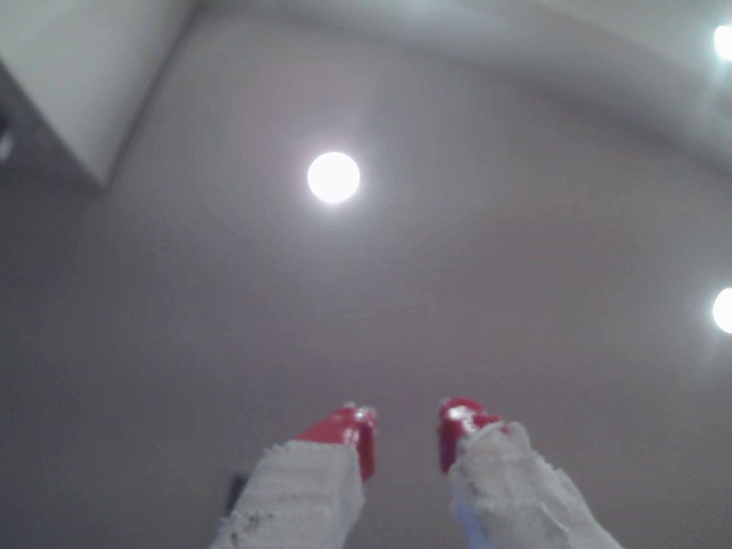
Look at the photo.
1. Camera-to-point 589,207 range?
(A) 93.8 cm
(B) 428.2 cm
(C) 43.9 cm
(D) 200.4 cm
A
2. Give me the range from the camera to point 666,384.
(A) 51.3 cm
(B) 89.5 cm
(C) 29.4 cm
B
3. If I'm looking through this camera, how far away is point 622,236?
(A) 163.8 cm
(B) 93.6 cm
B
